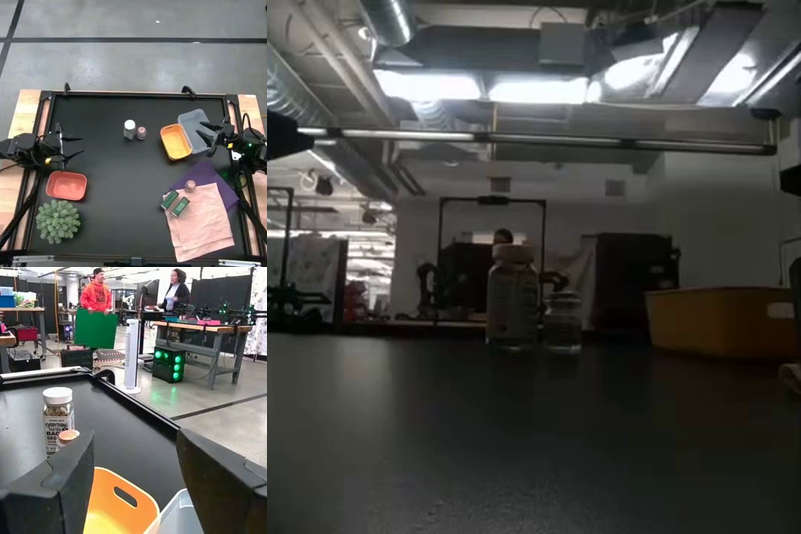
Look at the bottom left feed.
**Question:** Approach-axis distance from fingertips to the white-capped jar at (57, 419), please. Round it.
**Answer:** 25 centimetres

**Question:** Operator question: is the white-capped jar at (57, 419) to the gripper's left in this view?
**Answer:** yes

